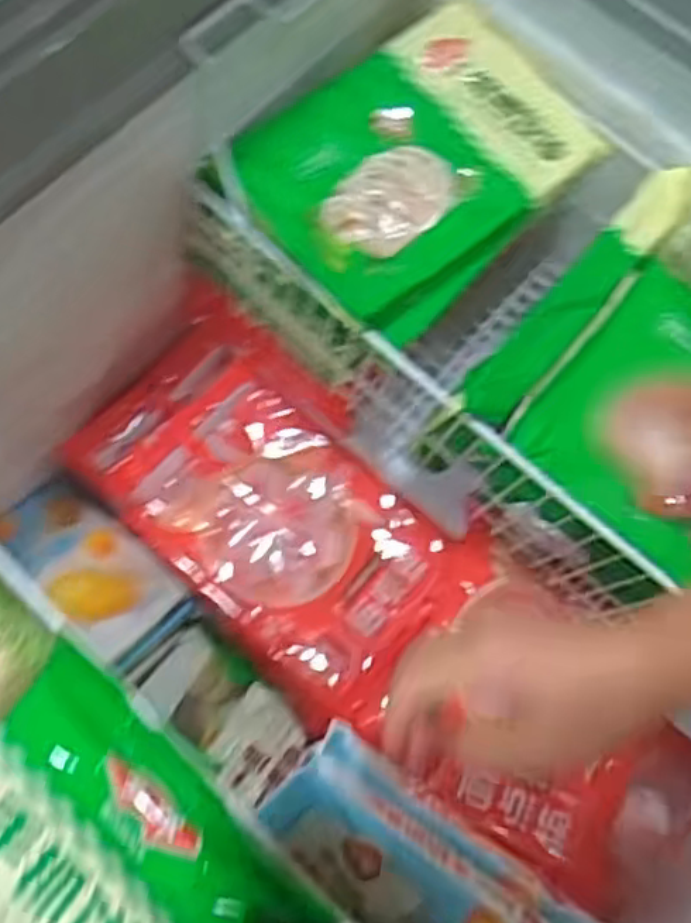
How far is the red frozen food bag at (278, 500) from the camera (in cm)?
83.1
